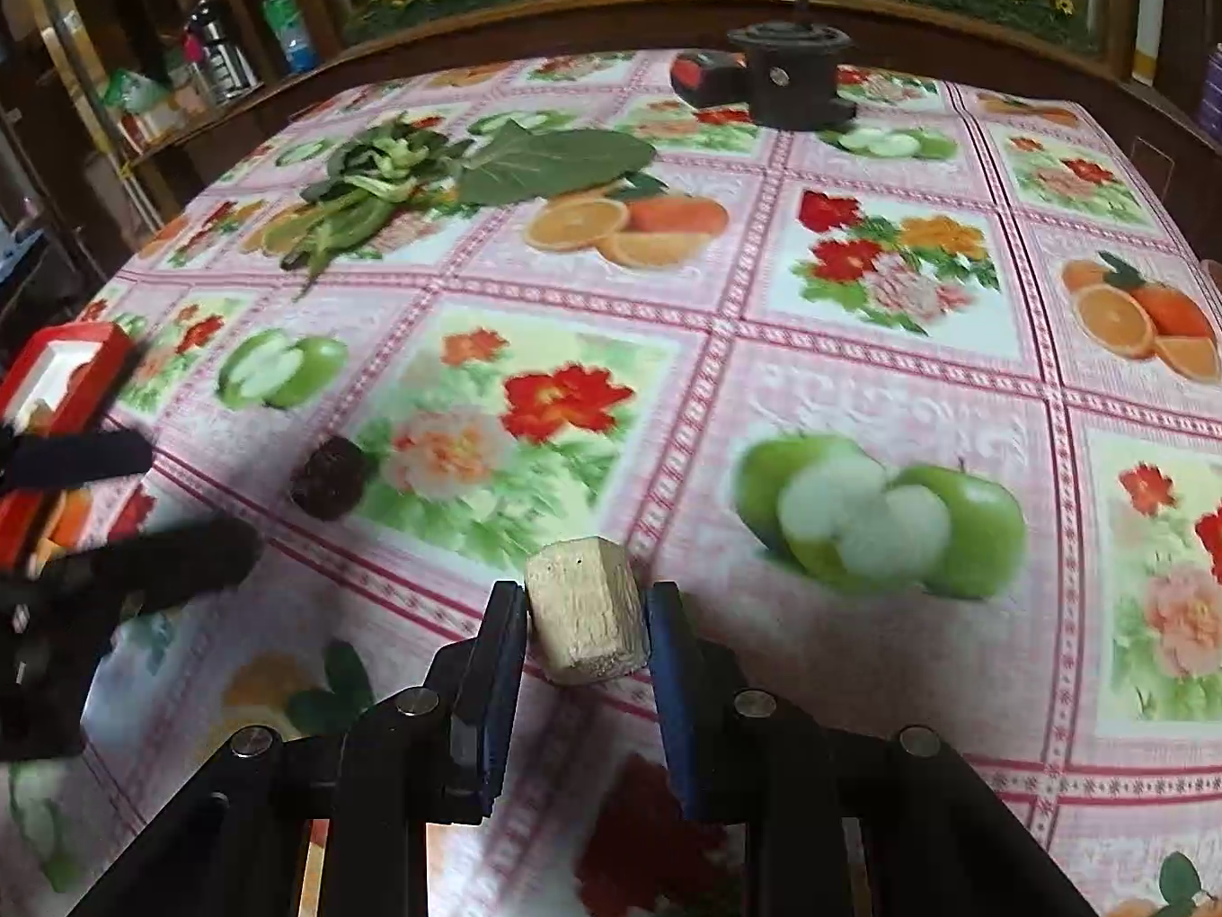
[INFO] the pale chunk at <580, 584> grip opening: 2.3 cm
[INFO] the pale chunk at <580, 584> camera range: 11.4 cm
